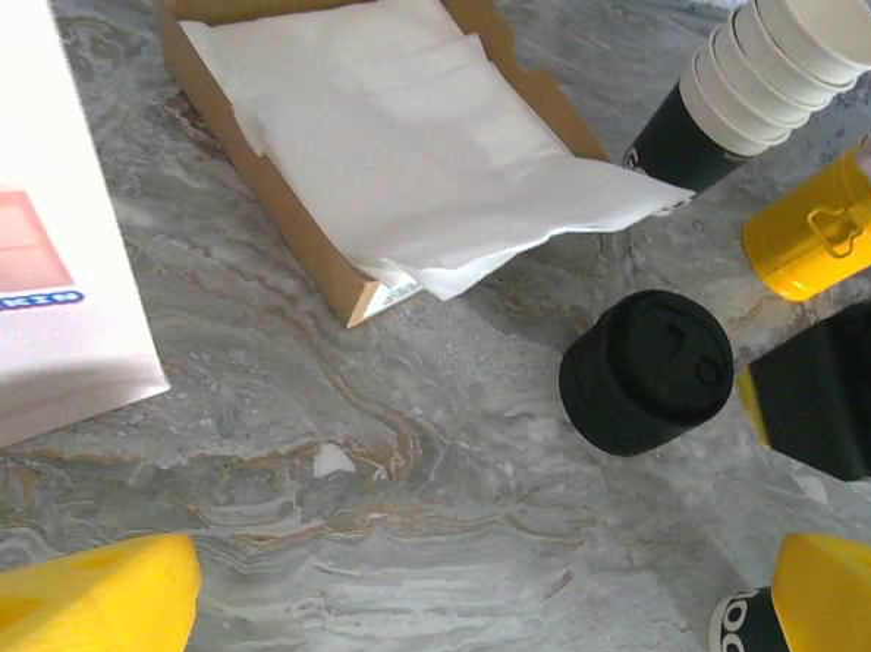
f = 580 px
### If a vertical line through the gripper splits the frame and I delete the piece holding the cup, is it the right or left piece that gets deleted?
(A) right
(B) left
A

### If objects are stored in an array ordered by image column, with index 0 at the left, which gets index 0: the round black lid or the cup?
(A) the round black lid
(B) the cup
A

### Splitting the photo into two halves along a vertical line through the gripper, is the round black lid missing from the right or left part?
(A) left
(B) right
A

